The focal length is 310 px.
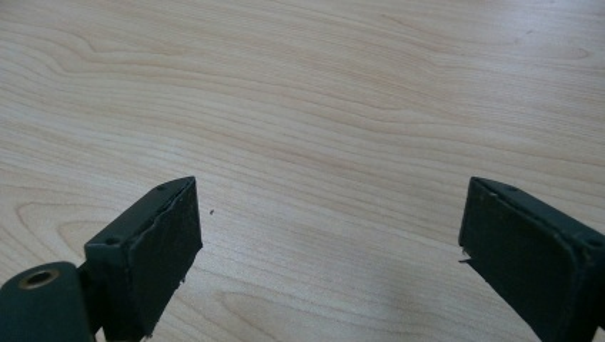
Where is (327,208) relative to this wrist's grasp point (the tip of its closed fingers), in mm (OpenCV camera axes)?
(3, 11, 34)

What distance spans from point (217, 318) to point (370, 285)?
63 mm

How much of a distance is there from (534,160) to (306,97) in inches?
4.99

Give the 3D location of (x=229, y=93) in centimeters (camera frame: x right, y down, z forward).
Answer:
(-4.5, -4.8, 19.3)

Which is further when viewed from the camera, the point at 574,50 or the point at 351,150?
the point at 574,50

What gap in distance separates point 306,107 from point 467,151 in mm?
91

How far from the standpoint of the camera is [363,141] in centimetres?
16.8

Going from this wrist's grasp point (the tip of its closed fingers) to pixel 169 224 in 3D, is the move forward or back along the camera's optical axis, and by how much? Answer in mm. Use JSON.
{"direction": "back", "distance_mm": 36}

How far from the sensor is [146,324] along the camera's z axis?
2.62 inches

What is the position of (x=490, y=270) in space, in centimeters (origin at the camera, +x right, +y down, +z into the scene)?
(5.0, 2.6, 8.2)

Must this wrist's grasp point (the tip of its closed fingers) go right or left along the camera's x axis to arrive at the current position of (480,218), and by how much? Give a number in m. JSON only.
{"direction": "right", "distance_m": 0.040}

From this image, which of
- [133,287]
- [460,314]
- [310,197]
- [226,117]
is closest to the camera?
[133,287]

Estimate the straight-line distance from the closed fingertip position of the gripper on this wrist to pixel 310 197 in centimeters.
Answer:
3.9

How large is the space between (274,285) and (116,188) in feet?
0.32

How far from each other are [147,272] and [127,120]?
0.14 m

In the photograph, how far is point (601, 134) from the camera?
165 mm

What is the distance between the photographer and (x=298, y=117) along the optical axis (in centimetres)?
17.9

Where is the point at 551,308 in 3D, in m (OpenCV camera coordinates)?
(0.051, 0.028, 0.063)

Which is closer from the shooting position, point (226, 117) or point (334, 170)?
point (334, 170)

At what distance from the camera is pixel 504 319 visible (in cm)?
11.8

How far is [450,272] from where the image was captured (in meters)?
0.13

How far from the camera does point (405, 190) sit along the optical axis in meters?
0.15

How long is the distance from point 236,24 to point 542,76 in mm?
211

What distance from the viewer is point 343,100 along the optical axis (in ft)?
0.61

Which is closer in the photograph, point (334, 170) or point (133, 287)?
point (133, 287)

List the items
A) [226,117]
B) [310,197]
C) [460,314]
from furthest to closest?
[226,117], [310,197], [460,314]

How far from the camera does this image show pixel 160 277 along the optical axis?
0.07 metres
